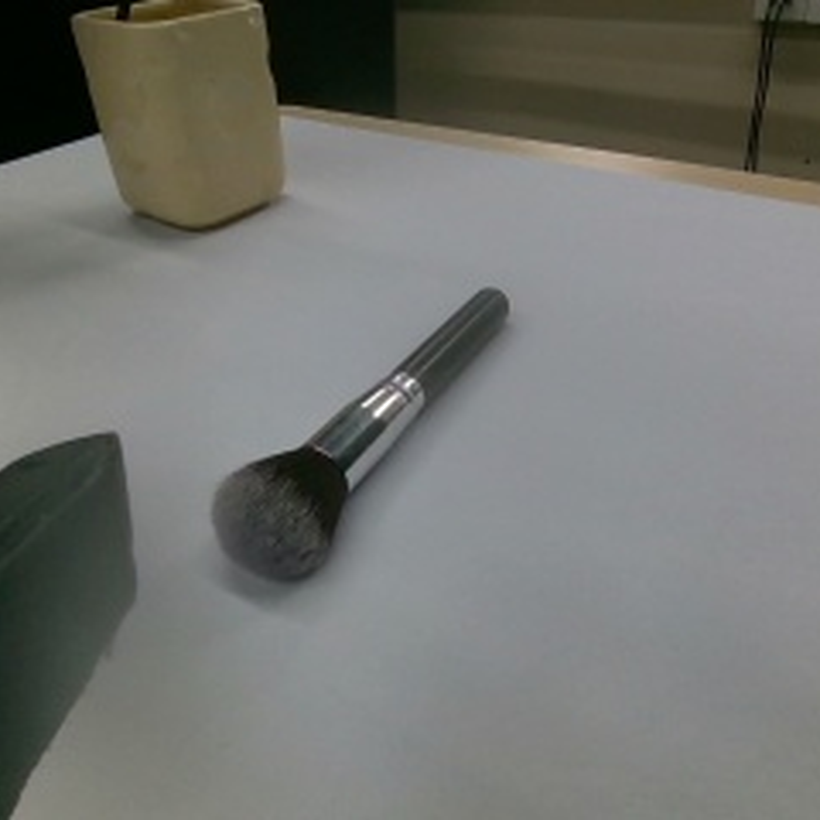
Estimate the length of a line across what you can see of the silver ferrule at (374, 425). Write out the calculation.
Actual span ≈ 1.8 cm
Edges: (352, 403), (391, 442)
Span in pixels = √((391 − 352)² + (442 − 403)²) = 55 px
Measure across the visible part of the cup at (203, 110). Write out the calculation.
Actual span ≈ 9.6 cm
Edges: (101, 126), (273, 100)
Span in pixels = √((273 − 101)² + (126 − 100)²) = 174 px
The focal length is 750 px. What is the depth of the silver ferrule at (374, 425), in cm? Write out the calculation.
Distance = focal length × actual span ÷ span in pixels = 750 × 1.8 ÷ 55 = 24.5 cm
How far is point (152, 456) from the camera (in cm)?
25.7
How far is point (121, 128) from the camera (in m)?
0.40
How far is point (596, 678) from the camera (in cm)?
17.7
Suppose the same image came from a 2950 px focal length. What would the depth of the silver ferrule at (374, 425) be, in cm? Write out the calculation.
Distance = focal length × actual span ÷ span in pixels = 2950 × 1.8 ÷ 55 = 96.5 cm
